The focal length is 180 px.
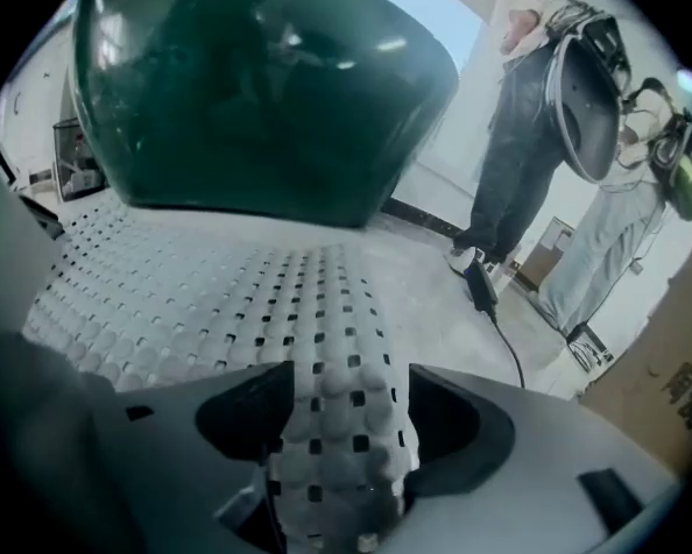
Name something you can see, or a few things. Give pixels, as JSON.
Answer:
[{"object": "mat", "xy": [331, 362]}]

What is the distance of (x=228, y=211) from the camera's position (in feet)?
1.163

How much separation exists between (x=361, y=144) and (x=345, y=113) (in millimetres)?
73

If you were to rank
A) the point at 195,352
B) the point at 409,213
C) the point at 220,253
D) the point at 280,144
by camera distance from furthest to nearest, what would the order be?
the point at 409,213 > the point at 280,144 > the point at 220,253 > the point at 195,352

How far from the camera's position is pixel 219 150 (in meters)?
0.243

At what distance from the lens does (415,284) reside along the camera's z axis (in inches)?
13.02

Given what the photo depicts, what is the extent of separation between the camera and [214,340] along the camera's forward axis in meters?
0.116

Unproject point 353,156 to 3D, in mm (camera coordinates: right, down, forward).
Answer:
(15, -256, 328)

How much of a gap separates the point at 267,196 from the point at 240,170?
7.7cm

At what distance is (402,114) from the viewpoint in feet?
0.912

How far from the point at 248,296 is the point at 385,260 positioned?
28.6cm

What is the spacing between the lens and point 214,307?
130 millimetres

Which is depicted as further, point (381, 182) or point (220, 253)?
point (381, 182)

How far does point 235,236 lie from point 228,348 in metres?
0.232

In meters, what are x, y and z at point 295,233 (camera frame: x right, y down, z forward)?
(-0.108, -0.093, 0.359)

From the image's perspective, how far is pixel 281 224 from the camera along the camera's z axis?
380 millimetres

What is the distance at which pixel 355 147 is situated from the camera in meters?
0.313

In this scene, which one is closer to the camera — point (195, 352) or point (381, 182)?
point (195, 352)
